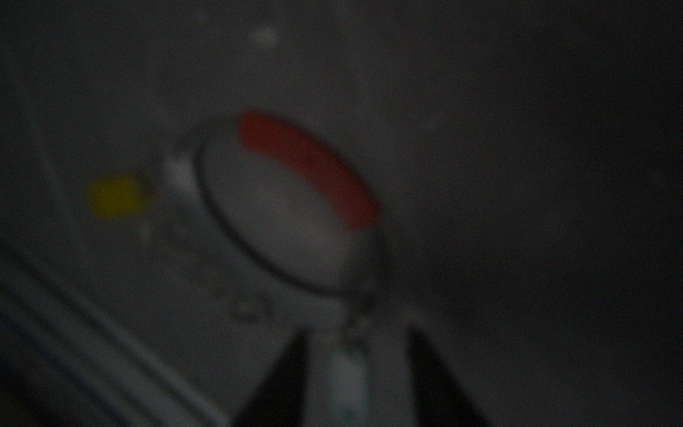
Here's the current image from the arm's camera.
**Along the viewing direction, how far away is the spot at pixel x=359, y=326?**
12.4 centimeters

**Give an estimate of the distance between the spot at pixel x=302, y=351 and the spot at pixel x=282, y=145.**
8.3 centimeters

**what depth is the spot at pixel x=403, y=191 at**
11.3 centimeters

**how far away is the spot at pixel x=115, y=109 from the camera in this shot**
13.5 centimeters

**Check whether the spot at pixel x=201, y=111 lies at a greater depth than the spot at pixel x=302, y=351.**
yes

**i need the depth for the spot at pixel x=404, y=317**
12.3 centimeters

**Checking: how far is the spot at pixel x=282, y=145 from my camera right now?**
11.6 centimeters

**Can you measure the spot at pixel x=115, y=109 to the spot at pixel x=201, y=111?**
5.5 centimeters

